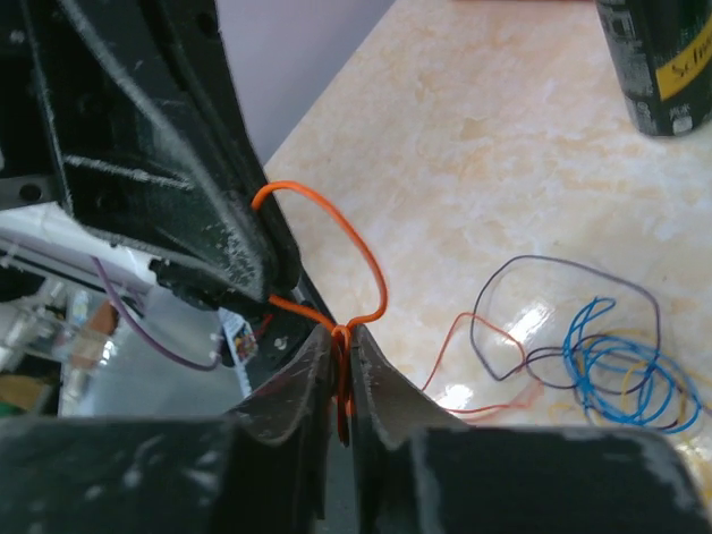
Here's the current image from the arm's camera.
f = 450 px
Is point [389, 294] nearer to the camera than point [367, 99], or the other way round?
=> point [389, 294]
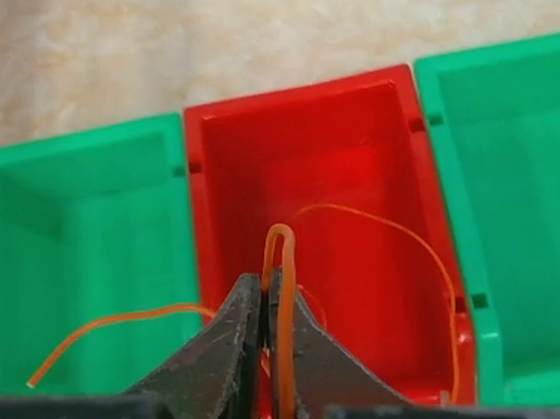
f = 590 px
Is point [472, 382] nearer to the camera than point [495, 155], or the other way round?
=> point [472, 382]
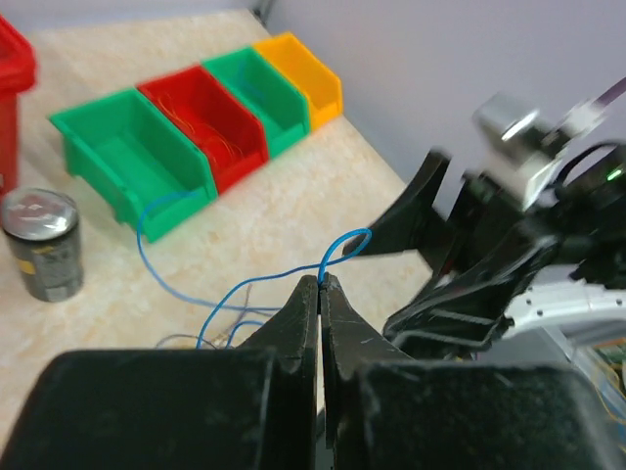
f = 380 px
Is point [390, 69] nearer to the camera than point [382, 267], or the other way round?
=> point [382, 267]
